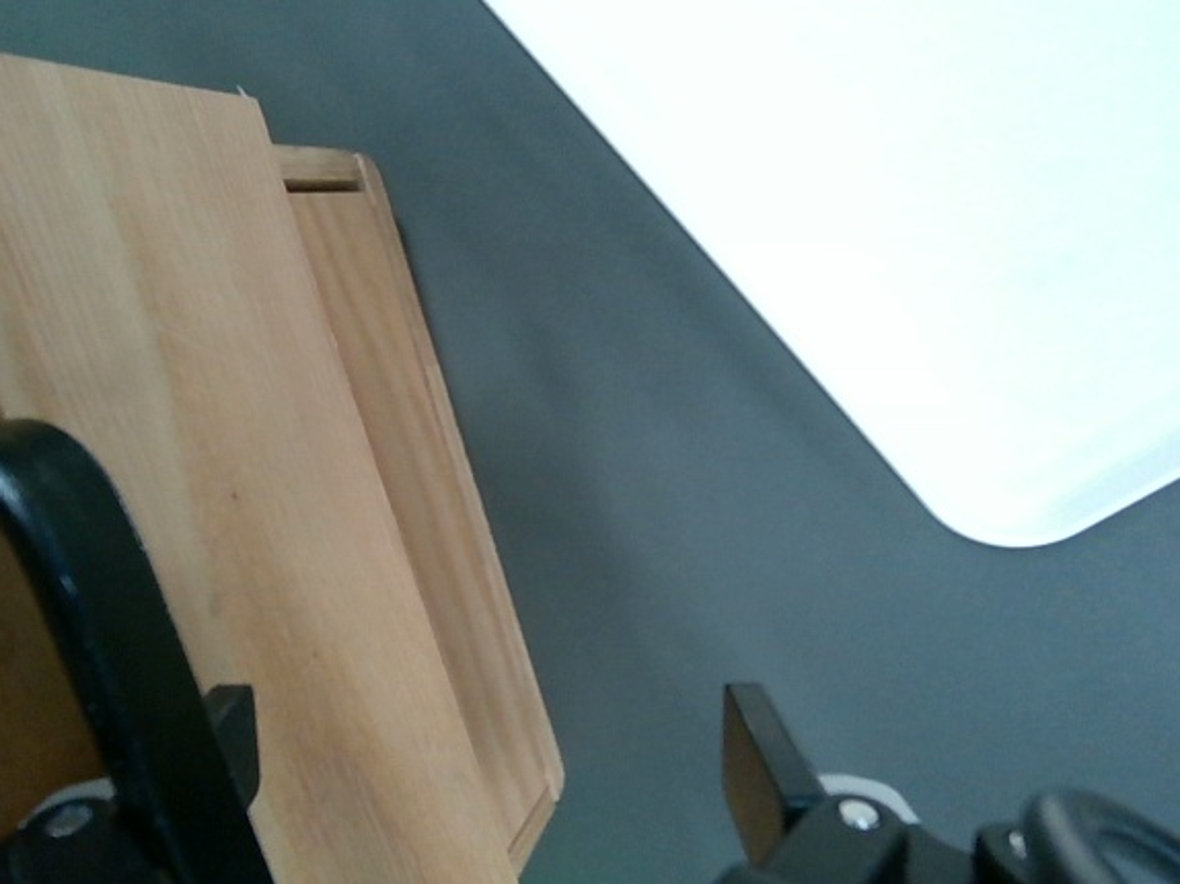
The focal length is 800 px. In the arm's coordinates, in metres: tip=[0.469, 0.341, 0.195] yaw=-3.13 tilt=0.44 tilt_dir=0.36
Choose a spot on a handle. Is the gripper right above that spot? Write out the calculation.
Handle: at (79, 588)
Spot straight below the gripper: (710, 423)
Gap right in the image: about -0.023 m
Gap up in the image: about 0.048 m (as if seen from straight overhead; perspective puts the point's pixel below the landing spot)
Image right, in the arm's axes = (cos(yaw), sin(yaw)) = (cos(-3.13), sin(-3.13)) = (-1.000, -0.012)
Image up, in the arm's axes = (-sin(yaw), cos(yaw)) = (0.012, -1.000)
Move = gap right * image right + gap up * image up = -0.023 * (-1.000, -0.012) + 0.048 * (0.012, -1.000) = (0.024, -0.048) m
New position = tip + move = (0.469, 0.341) + (0.024, -0.048) = (0.493, 0.293) m
Length of the move = sqrt(0.024^2 + (-0.048)^2) = 0.054 m
Lined up (within 0.02 m)? 0.054 >= 0.02, so no
